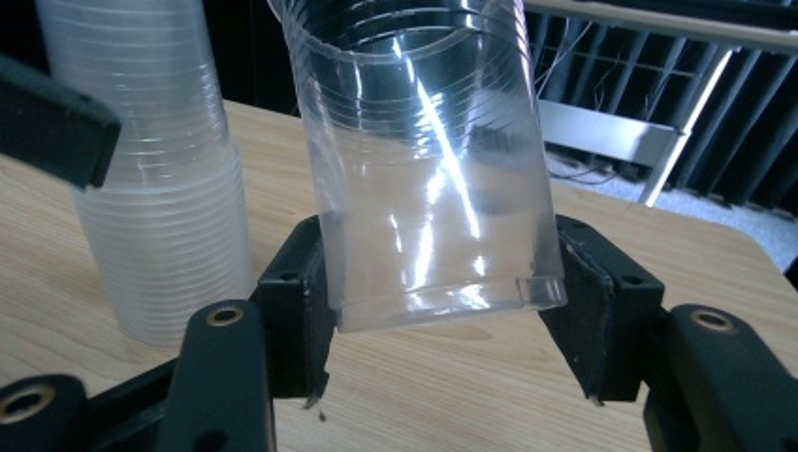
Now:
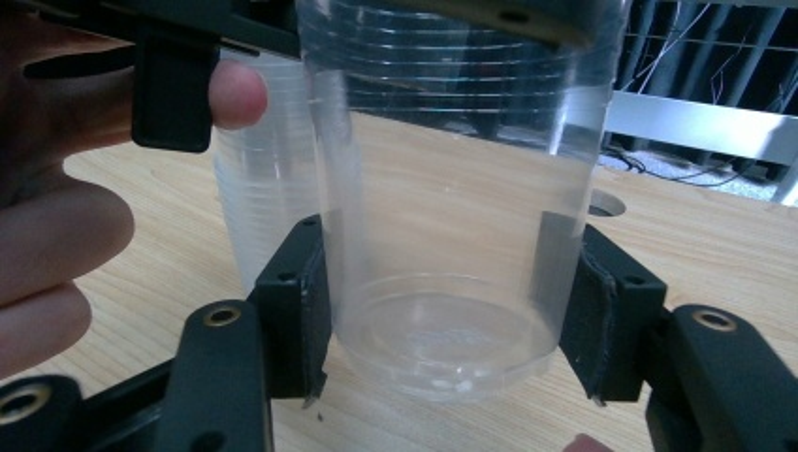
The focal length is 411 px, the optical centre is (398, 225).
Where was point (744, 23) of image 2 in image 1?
[619, 42]
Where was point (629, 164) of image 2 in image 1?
hidden
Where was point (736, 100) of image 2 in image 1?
[614, 109]
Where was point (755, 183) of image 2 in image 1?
[629, 182]
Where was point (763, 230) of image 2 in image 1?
[623, 226]
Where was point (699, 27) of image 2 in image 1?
[584, 42]
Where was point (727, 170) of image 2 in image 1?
[608, 169]
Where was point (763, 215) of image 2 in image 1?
[624, 213]
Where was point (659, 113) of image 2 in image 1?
[555, 118]
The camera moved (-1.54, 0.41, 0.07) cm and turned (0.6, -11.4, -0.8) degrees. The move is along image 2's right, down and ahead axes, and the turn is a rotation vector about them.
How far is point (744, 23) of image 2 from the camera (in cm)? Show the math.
Match in image 1: (619, 42)
Lens distortion: small
Corrected for the turn = (619, 42) rotated by (-0.6, 11.4, 0.8) degrees = (740, 25)
Disparity in x = 740 - 744 = -4 px, too small to triangulate
Estimated depth ≈ 153.7 cm
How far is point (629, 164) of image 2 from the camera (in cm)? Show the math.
Match in image 1: hidden, so can't triangulate
Estimated depth ≈ 184.5 cm
